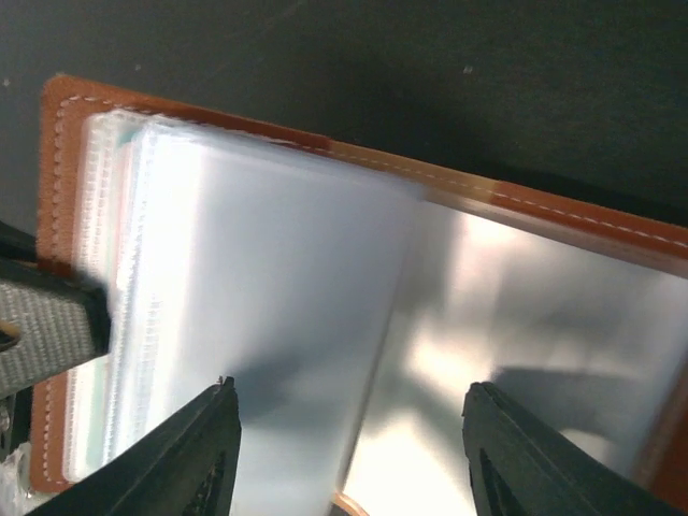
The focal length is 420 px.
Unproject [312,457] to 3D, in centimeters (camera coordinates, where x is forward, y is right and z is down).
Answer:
(11.0, -0.7, 5.2)

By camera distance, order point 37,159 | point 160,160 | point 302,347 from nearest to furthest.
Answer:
point 160,160, point 302,347, point 37,159

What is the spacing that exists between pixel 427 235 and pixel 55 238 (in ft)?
0.274

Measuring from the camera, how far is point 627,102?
8.3 cm

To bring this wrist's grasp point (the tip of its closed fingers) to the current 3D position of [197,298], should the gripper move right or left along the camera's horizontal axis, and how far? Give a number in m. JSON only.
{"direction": "left", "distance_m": 0.032}

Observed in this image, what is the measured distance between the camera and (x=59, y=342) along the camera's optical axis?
0.292 ft

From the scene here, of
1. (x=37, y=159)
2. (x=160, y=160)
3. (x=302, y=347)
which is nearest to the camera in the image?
(x=160, y=160)

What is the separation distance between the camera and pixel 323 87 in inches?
4.95

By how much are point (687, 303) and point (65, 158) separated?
0.123 m

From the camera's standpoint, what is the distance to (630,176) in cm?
8.3

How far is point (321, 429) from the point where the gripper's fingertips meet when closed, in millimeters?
18

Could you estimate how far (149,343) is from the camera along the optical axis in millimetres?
86

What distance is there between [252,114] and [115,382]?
94mm

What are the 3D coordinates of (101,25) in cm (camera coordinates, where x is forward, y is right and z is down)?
(19.9, -11.4, -11.2)

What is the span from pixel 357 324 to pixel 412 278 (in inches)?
0.73

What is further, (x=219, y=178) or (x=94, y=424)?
(x=94, y=424)

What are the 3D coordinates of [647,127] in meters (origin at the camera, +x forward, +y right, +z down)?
(0.081, 0.060, -0.026)

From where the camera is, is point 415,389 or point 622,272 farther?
point 415,389

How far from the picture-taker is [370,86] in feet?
0.382

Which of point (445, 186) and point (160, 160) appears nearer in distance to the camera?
point (160, 160)

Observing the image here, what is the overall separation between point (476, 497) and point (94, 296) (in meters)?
0.094

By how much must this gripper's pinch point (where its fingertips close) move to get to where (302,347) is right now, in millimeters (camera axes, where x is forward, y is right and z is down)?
(1, -11, -13)

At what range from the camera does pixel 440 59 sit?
0.105m

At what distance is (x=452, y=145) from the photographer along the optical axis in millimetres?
104

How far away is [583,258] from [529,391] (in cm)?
3.2

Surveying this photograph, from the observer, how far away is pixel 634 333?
8.2 centimetres

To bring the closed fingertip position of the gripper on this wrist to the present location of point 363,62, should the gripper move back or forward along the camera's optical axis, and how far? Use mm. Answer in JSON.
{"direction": "forward", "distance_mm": 22}
